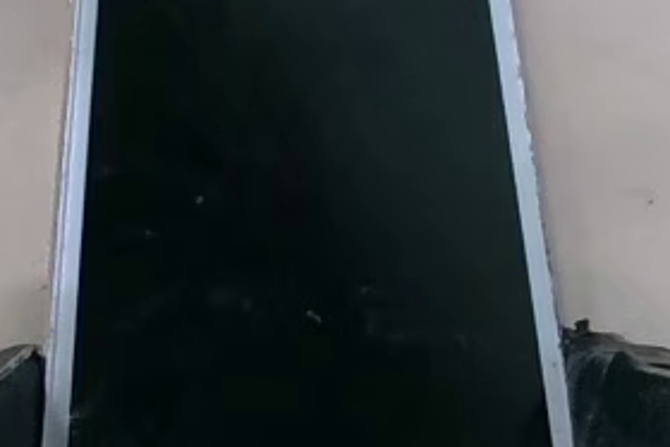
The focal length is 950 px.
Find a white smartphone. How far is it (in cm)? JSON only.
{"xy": [305, 438], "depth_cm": 9.4}
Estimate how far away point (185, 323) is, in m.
0.099
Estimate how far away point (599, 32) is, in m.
0.123
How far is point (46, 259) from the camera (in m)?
0.112
